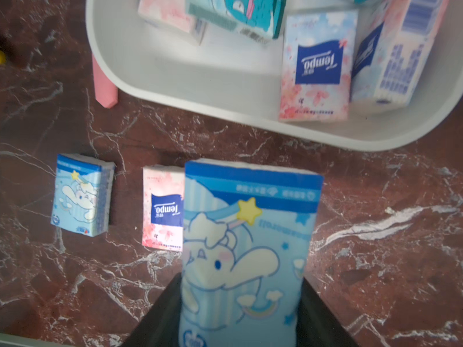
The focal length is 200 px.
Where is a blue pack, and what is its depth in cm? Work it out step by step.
Pixel: (246, 228)
Opposite edges: (182, 252), (306, 259)
Size in the image = sqrt((306 - 182)^2 + (259 - 252)^2) = 124 px
Real size ≈ 4.7 cm
Depth = focal length * real size / size in the image = 200 * 4.7 / 124 = 7.6 cm
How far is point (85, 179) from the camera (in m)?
0.20
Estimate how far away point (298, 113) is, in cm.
15.6
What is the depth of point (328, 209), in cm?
19.2
